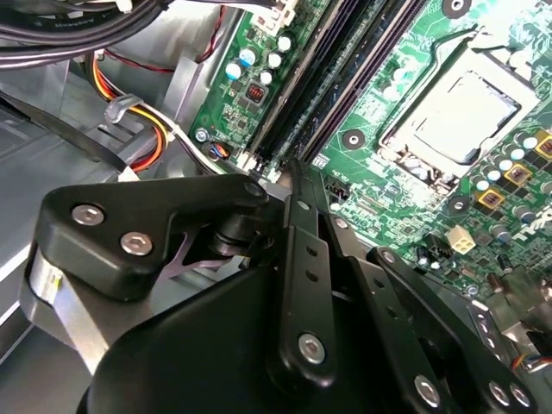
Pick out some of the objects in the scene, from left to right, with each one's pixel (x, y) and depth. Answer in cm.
black cable: [15, 26], 10.6 cm
black cable: [49, 59], 12.2 cm
black cable: [66, 132], 13.4 cm
multicolored wire bundle: [100, 83], 16.0 cm
black cable: [149, 13], 12.6 cm
red wire: [210, 49], 17.7 cm
multicolored wire bundle: [218, 151], 18.5 cm
green motherboard: [228, 116], 18.7 cm
white plastic connector: [244, 161], 18.6 cm
white plastic connector: [280, 15], 13.9 cm
green motherboard: [442, 160], 18.2 cm
white plastic connector: [460, 239], 19.9 cm
multicolored wire bundle: [534, 359], 19.2 cm

